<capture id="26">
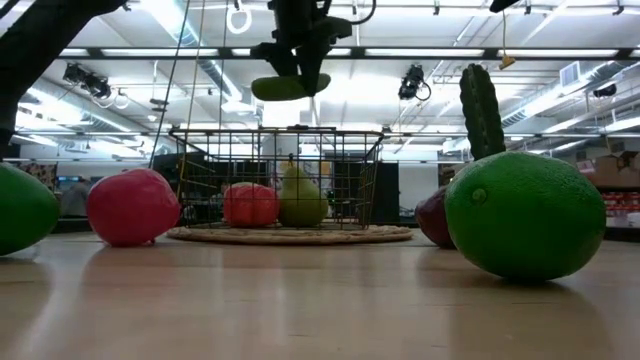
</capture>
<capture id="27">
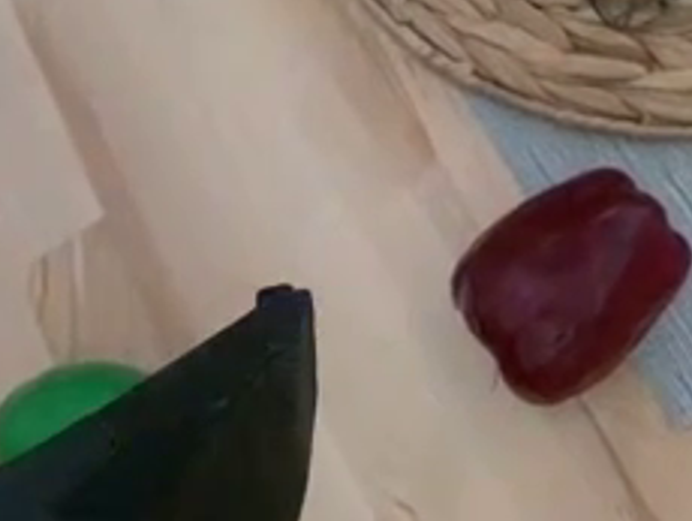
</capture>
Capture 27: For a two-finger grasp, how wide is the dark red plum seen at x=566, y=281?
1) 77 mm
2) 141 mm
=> 1
